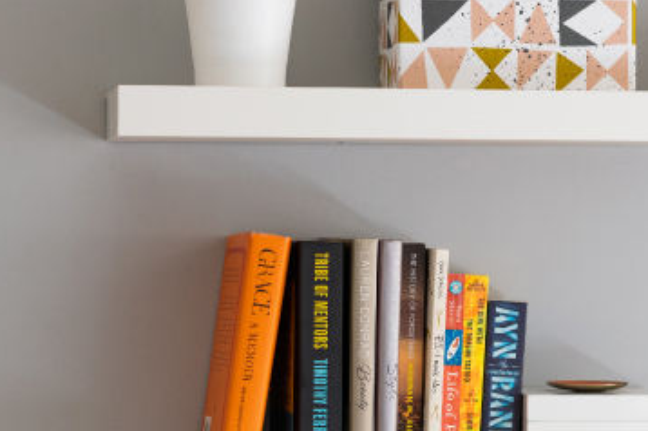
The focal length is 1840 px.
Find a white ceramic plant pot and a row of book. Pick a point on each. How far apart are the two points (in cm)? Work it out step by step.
White ceramic plant pot: pixel (239, 9), depth ≈ 190.3 cm
Row of book: pixel (359, 363), depth ≈ 191.3 cm
Difference in the image plane ≈ 38.7 cm
Depth difference = 191.3 - 190.3 = 1.0 cm
Distance = √(difference in the image plane² + depth difference²) = √(38.7² + 1.0²) = 38.7 cm
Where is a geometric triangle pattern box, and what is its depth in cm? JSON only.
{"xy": [509, 17], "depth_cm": 195.9}
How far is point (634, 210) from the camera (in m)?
2.07
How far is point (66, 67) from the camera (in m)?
2.03
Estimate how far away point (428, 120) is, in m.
1.87
